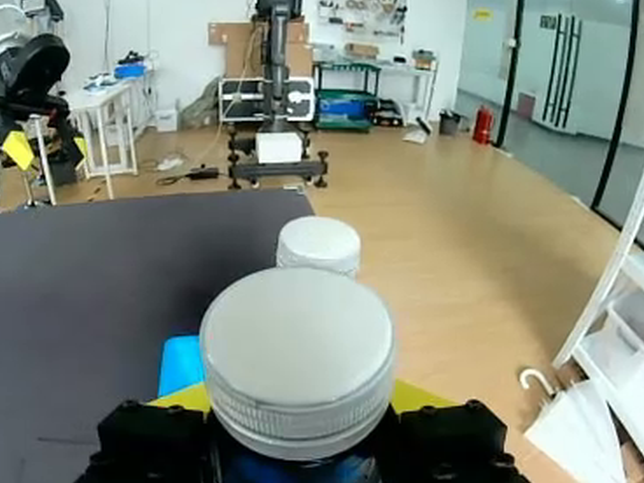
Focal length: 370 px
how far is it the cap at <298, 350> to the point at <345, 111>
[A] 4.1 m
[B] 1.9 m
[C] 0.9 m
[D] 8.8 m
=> [A] 4.1 m
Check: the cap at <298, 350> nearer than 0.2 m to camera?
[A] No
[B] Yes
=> [B] Yes
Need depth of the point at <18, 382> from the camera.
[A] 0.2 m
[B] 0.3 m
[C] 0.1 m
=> [B] 0.3 m
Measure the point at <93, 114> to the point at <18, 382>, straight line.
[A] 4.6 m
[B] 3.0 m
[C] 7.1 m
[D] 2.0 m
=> [B] 3.0 m
